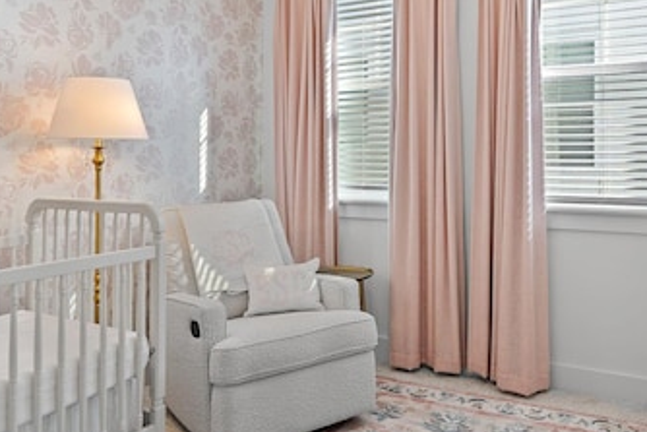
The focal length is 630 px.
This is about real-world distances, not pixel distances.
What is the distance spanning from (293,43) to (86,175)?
1361 mm

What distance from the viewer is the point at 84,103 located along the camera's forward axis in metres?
2.46

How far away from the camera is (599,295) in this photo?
2.85 m

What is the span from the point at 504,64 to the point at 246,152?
5.20 ft

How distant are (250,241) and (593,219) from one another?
162 cm

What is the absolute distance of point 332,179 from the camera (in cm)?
350

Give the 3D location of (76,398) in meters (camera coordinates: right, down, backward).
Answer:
(-0.72, 0.53, -1.97)

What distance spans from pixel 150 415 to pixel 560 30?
2.40m

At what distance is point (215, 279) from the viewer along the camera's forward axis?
2934mm

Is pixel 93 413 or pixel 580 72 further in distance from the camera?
pixel 580 72

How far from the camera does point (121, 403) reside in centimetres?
213

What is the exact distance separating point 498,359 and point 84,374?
1.83 m

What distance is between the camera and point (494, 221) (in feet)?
9.71

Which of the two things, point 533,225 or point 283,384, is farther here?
point 533,225

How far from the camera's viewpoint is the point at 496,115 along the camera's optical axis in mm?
2908

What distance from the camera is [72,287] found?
2.89 metres

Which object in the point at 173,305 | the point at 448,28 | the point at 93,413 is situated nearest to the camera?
the point at 93,413

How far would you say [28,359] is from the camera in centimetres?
199

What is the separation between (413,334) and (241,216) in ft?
3.45

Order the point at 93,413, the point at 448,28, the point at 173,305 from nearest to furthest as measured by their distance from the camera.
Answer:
1. the point at 93,413
2. the point at 173,305
3. the point at 448,28

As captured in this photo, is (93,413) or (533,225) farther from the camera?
(533,225)

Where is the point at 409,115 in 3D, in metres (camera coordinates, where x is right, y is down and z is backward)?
(0.44, -0.52, -3.15)

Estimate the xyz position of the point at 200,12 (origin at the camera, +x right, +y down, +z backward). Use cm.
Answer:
(-65, -109, -334)
